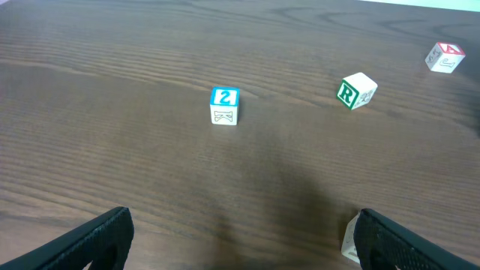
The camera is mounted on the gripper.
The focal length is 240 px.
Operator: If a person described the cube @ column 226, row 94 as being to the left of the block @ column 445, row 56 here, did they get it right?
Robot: Yes.
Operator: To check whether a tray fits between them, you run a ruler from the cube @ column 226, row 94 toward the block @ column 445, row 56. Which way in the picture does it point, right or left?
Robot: Right.
